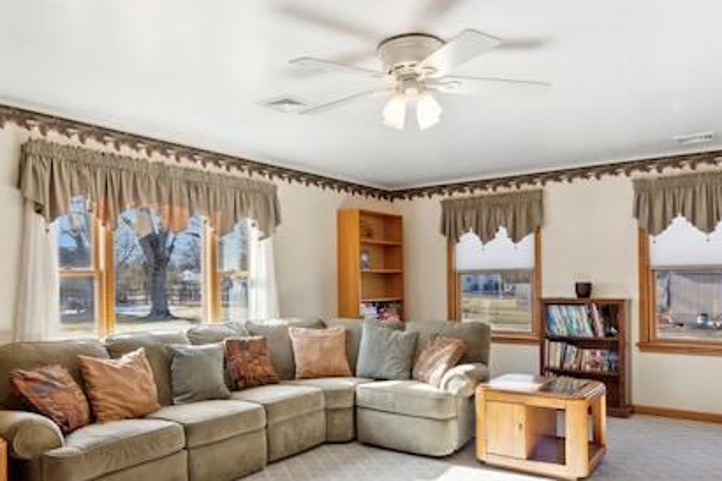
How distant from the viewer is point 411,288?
7.07 meters

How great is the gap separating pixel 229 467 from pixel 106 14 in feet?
8.60

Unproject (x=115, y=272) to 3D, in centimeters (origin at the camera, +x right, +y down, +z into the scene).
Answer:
(-183, 24, 434)

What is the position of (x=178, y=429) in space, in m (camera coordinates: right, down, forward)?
(-1.06, 1.10, 3.36)

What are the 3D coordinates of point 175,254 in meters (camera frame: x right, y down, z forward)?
(-1.52, 0.12, 4.80)

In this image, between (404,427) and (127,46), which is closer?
(127,46)

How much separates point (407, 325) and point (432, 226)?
80.7 inches

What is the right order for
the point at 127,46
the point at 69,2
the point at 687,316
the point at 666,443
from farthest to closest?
the point at 687,316 > the point at 666,443 > the point at 127,46 > the point at 69,2

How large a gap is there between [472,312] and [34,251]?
452 cm

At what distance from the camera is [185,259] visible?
4.88m

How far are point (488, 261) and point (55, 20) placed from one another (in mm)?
4951

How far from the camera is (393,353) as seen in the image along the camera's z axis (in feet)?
15.9

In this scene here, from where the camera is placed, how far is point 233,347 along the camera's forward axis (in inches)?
176

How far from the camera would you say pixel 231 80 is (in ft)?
11.3

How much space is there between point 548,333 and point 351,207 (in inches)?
96.2

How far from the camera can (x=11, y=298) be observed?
12.0 feet

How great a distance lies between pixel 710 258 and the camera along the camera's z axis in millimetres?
5440

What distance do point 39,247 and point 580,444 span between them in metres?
3.66

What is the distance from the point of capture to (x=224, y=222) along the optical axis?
16.7 feet

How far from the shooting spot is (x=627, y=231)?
5759 millimetres

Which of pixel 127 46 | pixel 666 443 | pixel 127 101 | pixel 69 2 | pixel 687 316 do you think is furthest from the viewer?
pixel 687 316

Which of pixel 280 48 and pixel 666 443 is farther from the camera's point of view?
pixel 666 443

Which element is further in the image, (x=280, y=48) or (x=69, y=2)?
(x=280, y=48)
